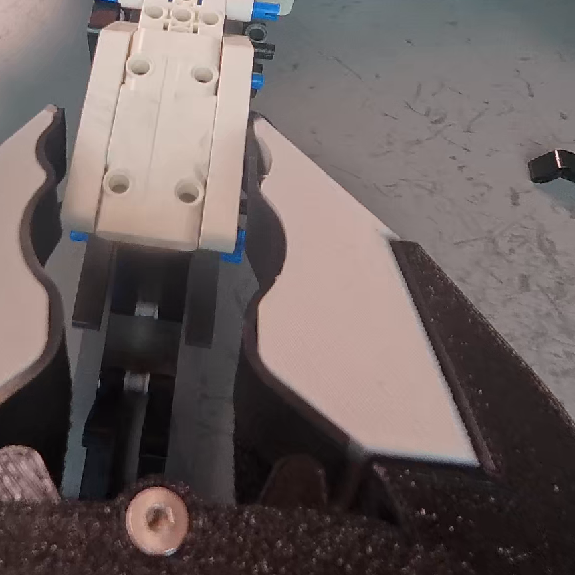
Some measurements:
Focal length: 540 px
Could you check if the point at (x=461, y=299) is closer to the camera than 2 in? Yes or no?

no

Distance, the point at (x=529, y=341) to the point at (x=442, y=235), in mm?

46 mm

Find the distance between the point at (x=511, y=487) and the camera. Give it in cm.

7.2 cm

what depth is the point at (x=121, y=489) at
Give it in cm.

16.5 cm

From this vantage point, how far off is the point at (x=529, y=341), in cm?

22.8 cm

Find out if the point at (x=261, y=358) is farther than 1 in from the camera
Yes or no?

yes

